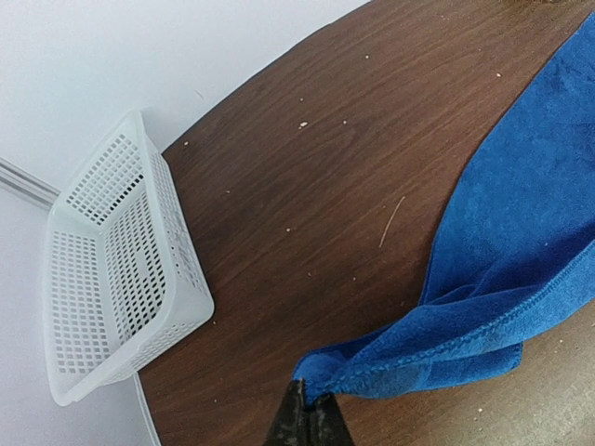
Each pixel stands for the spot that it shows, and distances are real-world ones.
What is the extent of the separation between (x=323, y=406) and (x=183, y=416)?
1.020 ft

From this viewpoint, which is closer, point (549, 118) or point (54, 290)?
point (549, 118)

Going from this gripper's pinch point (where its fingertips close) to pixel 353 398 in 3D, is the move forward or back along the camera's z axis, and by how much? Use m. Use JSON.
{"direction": "forward", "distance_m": 0.147}

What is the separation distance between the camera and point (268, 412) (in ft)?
0.864

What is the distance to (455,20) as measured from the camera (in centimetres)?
34.6

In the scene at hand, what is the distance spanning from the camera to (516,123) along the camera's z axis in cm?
26.0

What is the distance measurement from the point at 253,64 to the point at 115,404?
53.9 centimetres

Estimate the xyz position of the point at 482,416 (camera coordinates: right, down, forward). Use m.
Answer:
(0.140, 0.146, 0.192)

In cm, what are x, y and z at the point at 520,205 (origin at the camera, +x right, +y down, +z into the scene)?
(19.2, -2.4, 23.5)

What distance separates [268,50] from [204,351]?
448 mm

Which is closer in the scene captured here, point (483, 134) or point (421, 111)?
point (483, 134)

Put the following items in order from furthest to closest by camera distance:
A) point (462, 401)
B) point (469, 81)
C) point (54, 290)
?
point (54, 290), point (469, 81), point (462, 401)

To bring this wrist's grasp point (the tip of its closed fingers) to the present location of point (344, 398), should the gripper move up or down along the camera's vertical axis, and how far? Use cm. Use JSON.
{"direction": "down", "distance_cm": 9.0}

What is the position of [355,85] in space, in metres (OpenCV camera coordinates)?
(0.064, -0.189, 0.369)

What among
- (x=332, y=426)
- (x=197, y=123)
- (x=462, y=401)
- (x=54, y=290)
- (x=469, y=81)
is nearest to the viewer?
(x=332, y=426)

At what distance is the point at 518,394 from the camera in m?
0.186

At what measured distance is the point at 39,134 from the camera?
0.349 metres

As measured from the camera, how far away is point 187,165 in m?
0.446

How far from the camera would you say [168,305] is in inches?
8.68

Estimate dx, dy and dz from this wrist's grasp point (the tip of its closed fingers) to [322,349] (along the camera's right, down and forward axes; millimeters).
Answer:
(13, 52, 173)

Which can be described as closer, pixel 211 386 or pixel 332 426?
pixel 332 426

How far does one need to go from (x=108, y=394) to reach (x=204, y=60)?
1.616 feet

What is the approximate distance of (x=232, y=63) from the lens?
0.439m

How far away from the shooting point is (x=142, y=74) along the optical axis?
0.381 m

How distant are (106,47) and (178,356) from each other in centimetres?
42.2

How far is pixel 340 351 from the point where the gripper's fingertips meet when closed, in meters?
0.175

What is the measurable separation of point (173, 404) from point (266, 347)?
0.148 metres
